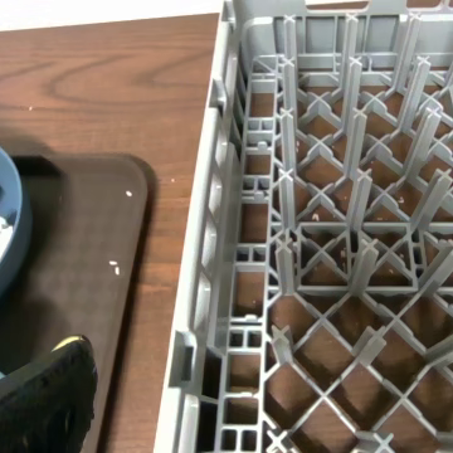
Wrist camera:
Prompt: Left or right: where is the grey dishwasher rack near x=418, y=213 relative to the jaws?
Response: Horizontally, the grey dishwasher rack near x=418, y=213 is offset from the gripper to the right.

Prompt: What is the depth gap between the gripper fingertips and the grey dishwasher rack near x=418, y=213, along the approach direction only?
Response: Looking down the gripper's axis, the fingertips are behind the grey dishwasher rack near x=418, y=213 by 22.3 cm.

